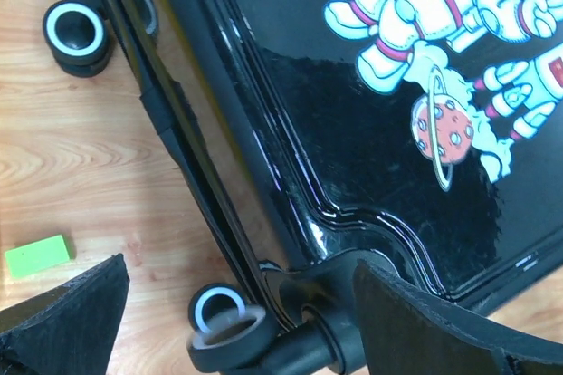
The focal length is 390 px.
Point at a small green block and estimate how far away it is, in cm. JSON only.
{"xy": [40, 255], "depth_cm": 34.3}
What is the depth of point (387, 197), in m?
0.20
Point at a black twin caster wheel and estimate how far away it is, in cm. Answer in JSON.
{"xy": [77, 36], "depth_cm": 35.3}
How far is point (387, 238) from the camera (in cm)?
19.5
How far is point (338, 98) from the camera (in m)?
0.20
